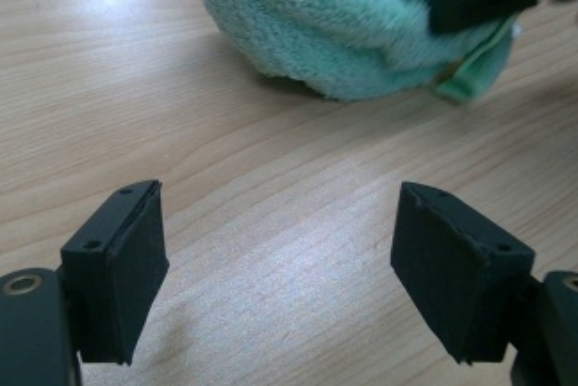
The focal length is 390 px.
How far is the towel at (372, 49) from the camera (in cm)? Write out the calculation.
Actual size ≈ 12.3 cm
Opposite edges: (237, 47), (506, 51)
Size in the image = √((506 - 237)² + (51 - 47)²) = 269 px
Depth = focal length · actual size / size in the image = 390 · 12.3 / 269 = 17.8 cm
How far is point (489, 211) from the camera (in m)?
0.160
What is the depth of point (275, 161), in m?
0.165
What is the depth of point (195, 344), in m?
0.124
